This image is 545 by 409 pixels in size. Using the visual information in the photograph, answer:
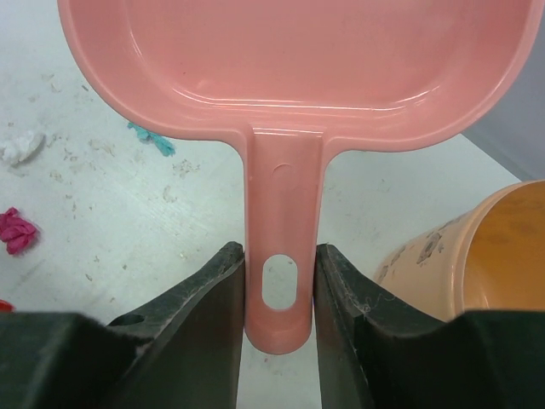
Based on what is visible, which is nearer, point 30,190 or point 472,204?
point 30,190

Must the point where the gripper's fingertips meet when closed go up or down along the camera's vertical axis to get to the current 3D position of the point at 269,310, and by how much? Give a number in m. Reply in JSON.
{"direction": "down", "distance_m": 0.021}

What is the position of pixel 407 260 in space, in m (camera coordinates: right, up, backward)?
(0.155, -0.064, -0.418)

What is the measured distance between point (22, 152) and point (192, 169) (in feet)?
0.745

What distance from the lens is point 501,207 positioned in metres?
0.398

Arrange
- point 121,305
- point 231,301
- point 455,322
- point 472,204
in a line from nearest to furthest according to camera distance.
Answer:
1. point 455,322
2. point 231,301
3. point 121,305
4. point 472,204

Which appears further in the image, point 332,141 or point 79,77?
point 79,77

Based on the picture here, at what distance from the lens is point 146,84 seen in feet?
0.436

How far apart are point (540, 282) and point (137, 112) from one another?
532mm

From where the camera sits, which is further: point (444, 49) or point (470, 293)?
point (470, 293)

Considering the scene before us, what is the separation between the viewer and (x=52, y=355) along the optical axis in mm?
34

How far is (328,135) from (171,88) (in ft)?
0.213

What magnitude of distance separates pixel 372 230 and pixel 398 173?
0.109m

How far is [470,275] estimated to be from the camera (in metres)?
0.528

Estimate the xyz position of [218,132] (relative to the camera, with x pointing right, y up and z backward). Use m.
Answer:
(-0.017, 0.023, -0.119)

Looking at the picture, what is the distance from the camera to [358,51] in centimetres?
13.7

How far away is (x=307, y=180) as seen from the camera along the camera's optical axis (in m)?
0.120

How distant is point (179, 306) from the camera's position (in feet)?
0.264

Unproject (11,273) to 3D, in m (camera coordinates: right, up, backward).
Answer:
(-0.327, -0.086, -0.472)

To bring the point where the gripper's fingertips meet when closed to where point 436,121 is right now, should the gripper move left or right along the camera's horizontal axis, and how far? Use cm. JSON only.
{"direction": "right", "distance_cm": 5.1}

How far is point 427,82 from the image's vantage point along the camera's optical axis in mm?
135

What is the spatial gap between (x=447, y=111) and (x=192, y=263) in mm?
432

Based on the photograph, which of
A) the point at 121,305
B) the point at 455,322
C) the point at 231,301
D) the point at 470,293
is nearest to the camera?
the point at 455,322

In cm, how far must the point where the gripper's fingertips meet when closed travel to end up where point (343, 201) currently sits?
42.4

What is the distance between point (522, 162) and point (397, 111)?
61.9 cm

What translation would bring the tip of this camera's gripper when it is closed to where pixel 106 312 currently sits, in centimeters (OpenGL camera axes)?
(-21.3, -11.8, -32.4)

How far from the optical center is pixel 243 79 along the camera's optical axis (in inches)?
5.63
